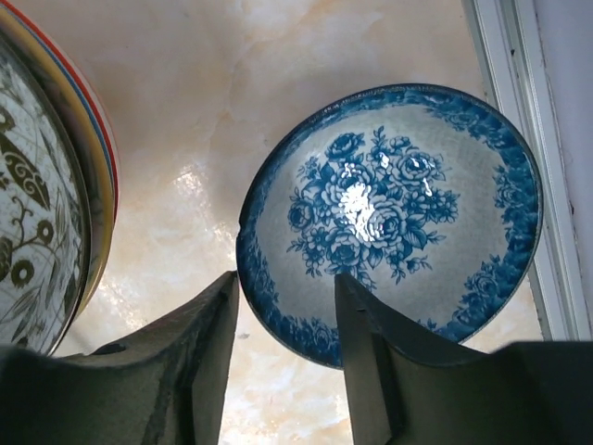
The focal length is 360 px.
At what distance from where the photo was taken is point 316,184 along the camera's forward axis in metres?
0.167

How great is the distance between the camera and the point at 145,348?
0.072 metres

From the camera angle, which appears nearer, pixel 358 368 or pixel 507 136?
pixel 358 368

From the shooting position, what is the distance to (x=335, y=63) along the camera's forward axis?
16.1 centimetres

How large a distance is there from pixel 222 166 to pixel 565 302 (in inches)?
10.78

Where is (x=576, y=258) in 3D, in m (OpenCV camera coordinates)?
(0.206, 0.024, 0.264)

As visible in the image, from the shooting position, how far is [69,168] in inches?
3.10

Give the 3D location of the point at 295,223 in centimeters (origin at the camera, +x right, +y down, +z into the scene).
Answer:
(-0.1, -0.1, 16.9)

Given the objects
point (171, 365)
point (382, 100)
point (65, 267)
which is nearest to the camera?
point (171, 365)

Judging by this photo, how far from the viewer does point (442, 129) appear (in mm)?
139

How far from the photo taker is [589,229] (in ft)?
0.812

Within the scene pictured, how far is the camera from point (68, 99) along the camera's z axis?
0.083 m

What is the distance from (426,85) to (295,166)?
0.200 feet

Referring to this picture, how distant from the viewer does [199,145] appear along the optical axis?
16.9 centimetres

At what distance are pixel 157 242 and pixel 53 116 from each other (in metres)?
0.116

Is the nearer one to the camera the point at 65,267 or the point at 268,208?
the point at 65,267

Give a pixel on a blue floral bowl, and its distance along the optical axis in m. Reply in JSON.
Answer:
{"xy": [389, 204], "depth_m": 0.176}

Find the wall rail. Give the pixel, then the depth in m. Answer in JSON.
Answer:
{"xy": [544, 144], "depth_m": 0.229}

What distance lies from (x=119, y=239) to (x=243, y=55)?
0.108 m
